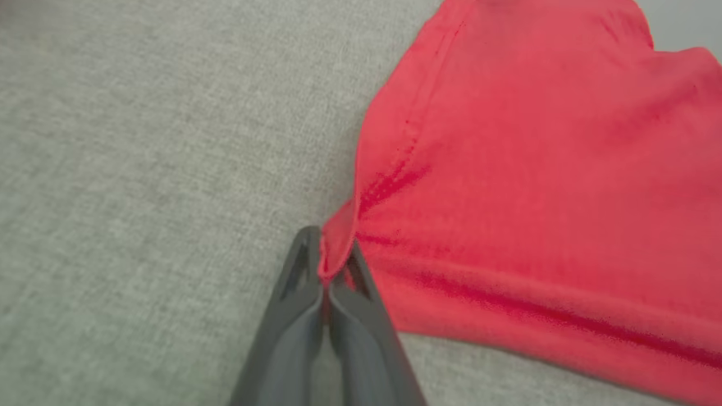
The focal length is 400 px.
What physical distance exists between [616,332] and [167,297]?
0.385ft

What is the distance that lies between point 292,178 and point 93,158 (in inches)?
2.10

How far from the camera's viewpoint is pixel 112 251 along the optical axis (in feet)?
0.290

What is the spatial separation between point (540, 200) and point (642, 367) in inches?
2.17

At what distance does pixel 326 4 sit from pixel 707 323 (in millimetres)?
192

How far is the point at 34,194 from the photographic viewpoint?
0.299ft

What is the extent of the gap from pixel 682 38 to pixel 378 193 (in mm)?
606

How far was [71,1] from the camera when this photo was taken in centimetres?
14.2

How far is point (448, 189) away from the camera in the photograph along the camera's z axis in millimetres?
130

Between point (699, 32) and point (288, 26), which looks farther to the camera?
point (699, 32)

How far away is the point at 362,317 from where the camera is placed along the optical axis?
7.4cm

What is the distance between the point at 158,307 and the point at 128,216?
26 mm

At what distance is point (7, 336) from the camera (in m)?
0.072

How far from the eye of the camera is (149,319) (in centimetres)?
8.2

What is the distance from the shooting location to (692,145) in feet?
0.584

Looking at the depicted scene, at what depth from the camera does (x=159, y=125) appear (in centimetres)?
11.5

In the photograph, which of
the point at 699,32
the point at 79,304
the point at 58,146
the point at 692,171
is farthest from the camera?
the point at 699,32

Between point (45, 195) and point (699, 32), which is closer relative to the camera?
point (45, 195)

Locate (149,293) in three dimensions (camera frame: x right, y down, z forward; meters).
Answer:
(-0.047, 0.020, 0.085)

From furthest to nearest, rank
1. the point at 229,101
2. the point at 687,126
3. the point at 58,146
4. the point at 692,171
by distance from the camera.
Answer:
the point at 687,126 → the point at 692,171 → the point at 229,101 → the point at 58,146

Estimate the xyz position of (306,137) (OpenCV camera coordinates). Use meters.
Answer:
(-0.018, -0.021, 0.128)

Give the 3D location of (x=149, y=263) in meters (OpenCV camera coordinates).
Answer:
(-0.049, 0.014, 0.089)

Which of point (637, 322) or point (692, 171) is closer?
point (637, 322)
